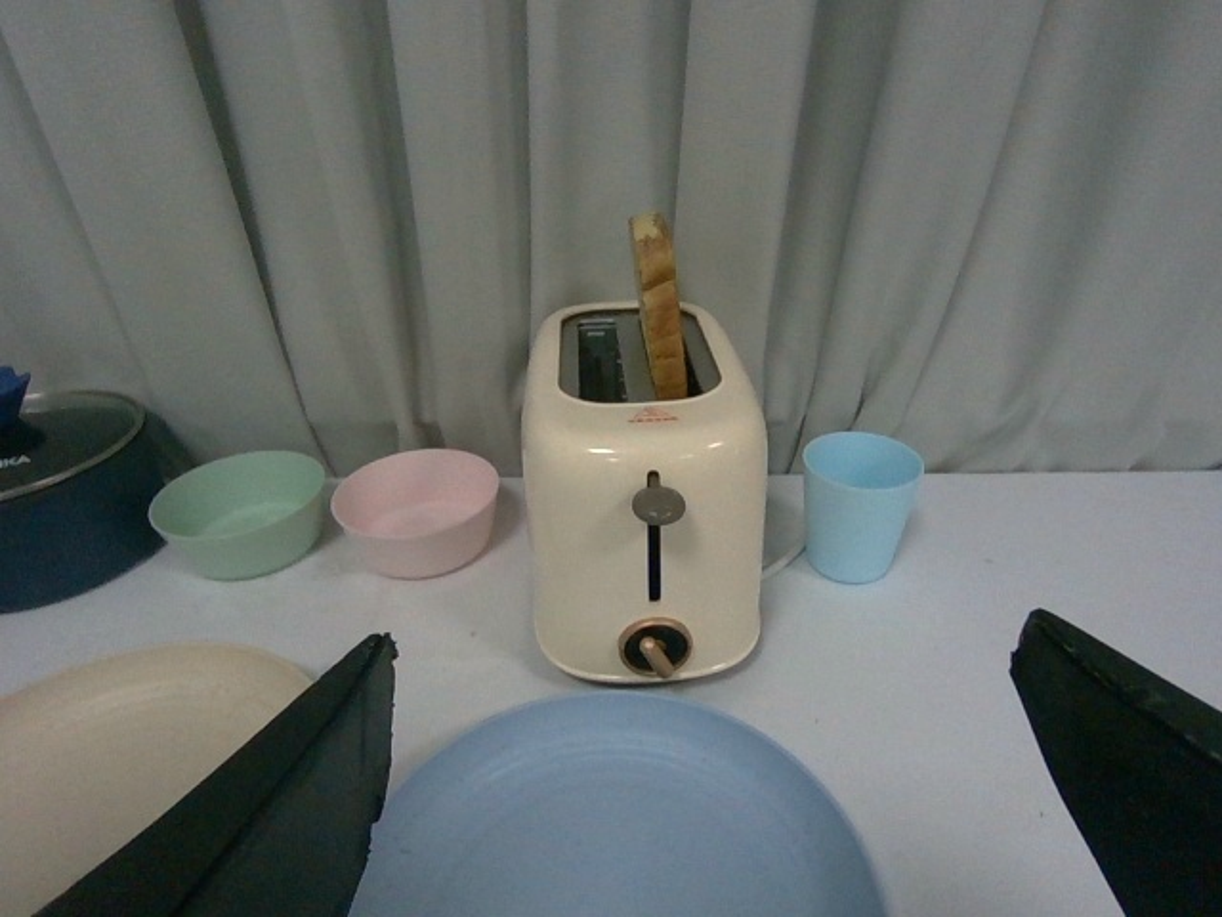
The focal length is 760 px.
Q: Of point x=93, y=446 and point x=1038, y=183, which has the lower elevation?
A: Point x=93, y=446.
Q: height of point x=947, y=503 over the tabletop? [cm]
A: 0.0 cm.
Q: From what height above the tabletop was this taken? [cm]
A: 33.3 cm.
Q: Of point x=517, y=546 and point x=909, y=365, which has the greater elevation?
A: Point x=909, y=365.
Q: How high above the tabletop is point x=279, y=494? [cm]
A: 1.7 cm.
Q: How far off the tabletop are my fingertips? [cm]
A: 26.2 cm.
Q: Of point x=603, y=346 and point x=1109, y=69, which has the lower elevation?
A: Point x=603, y=346.
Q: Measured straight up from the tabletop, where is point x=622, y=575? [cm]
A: 8.9 cm.
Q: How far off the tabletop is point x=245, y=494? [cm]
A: 2.0 cm.
